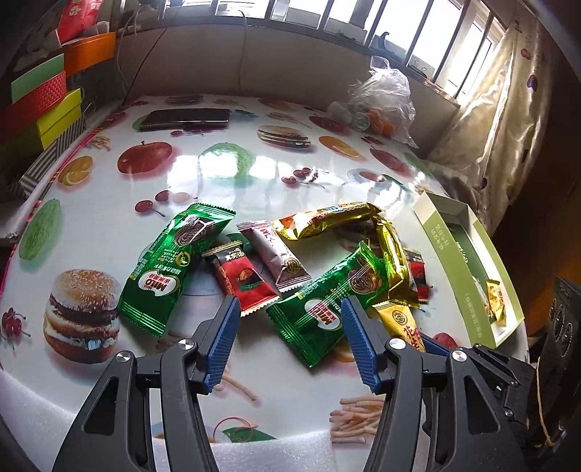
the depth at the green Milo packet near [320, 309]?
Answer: It's about 165 millimeters away.
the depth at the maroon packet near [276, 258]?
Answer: It's about 177 millimeters away.
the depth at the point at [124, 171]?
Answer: It's about 219 millimeters away.
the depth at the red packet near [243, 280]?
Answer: It's about 163 millimeters away.
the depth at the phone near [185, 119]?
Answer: It's about 313 millimeters away.
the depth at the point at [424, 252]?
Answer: It's about 258 millimeters away.
